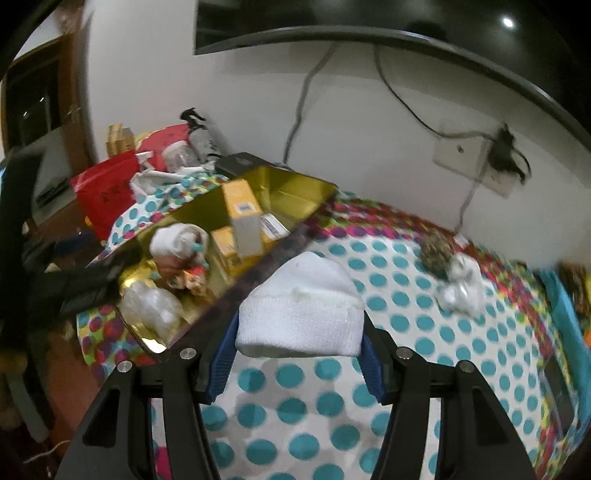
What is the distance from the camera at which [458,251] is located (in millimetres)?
282

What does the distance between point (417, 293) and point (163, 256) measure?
305mm

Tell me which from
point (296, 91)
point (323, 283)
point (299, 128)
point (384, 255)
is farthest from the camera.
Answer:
point (299, 128)

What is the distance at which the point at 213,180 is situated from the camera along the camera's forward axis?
0.44 m

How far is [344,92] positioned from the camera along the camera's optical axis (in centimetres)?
34.4

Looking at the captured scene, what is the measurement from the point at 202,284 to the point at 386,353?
19.6cm

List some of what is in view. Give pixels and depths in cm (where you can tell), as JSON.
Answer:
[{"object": "white wall", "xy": [369, 129], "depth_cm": 36.6}, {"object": "red bag", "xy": [105, 192], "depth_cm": 34.4}, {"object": "socket", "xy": [476, 162], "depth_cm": 28.2}, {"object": "black cable", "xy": [299, 122]}, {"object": "charger", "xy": [504, 151]}]

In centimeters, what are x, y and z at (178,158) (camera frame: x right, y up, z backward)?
(-27.4, 21.7, -45.4)

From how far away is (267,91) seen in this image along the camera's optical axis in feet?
1.35

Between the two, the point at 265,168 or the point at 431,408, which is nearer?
the point at 431,408

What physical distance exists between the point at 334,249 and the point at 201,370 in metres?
0.27

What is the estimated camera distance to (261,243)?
0.23 meters

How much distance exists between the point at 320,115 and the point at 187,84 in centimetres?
43.8

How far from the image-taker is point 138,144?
20.62 inches

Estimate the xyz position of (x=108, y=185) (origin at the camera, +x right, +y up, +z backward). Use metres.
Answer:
(-0.396, 0.138, -0.347)

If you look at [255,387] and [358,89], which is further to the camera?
[358,89]

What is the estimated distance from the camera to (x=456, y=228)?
14.67 inches

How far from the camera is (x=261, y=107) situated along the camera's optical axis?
444 mm
